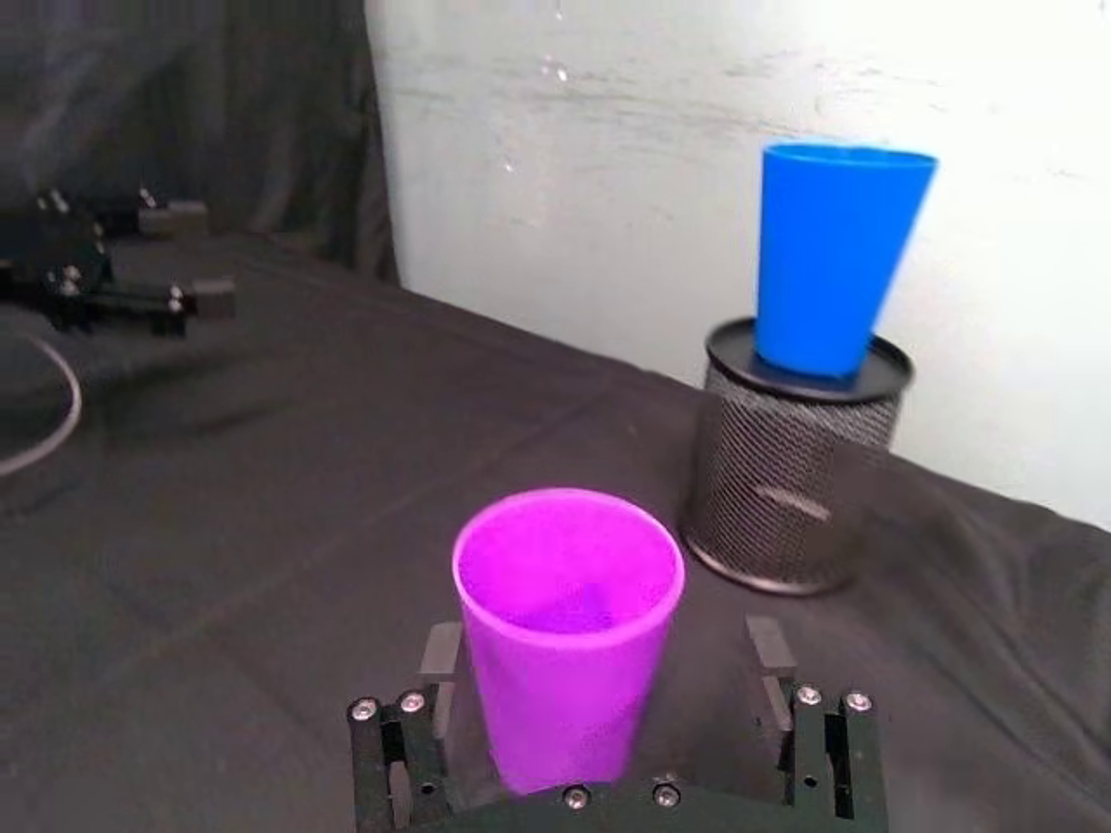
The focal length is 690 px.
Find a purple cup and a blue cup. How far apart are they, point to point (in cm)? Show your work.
Purple cup: at (568, 573), depth ~ 22.4 cm
Blue cup: at (839, 212), depth ~ 23.9 cm
Gap across the image ~ 15.6 cm
Depth gap = 23.9 - 22.4 = 1.5 cm
Straight-line distance = sqrt(gap across the image**2 + depth gap**2) = sqrt(15.6**2 + 1.5**2) = 15.7 cm
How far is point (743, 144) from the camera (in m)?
0.69
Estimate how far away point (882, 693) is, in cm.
25.4
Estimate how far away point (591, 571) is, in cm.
22.2
